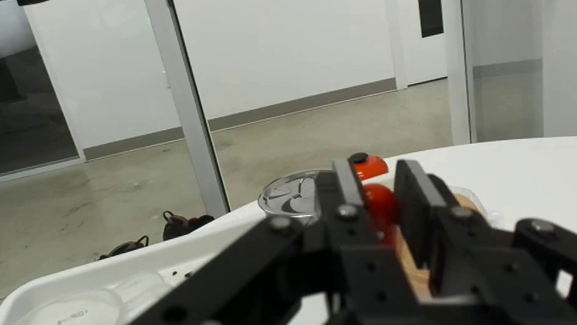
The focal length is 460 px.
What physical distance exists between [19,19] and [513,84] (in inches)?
94.13

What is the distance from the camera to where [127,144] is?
8.638 feet

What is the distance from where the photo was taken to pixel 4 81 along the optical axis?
245.9cm

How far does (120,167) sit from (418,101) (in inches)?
68.15

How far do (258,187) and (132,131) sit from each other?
3.129ft

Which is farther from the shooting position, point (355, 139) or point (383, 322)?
point (355, 139)

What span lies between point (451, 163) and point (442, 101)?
2.144 meters

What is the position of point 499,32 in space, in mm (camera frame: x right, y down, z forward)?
(453, -279, 980)

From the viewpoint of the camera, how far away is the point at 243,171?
226.9 cm

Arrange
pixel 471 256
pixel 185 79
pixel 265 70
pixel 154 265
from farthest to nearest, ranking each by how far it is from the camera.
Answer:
pixel 265 70
pixel 185 79
pixel 154 265
pixel 471 256

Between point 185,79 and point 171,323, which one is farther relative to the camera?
point 185,79

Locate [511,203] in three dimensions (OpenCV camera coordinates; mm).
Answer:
(227, 41, 473)

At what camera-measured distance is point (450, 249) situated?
0.117 metres

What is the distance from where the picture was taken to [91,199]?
7.431 ft

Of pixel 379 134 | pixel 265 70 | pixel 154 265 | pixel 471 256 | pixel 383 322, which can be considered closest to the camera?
pixel 383 322

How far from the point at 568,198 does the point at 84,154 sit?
103.65 inches

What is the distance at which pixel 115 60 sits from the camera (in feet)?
7.994

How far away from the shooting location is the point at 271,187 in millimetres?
451

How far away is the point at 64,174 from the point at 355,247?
9.434ft

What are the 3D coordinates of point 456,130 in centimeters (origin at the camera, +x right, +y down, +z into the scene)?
(52.2, -9.9, 143.7)

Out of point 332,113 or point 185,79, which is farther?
point 332,113

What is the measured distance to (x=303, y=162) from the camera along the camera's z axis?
2243mm

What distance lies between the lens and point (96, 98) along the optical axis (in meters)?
2.502
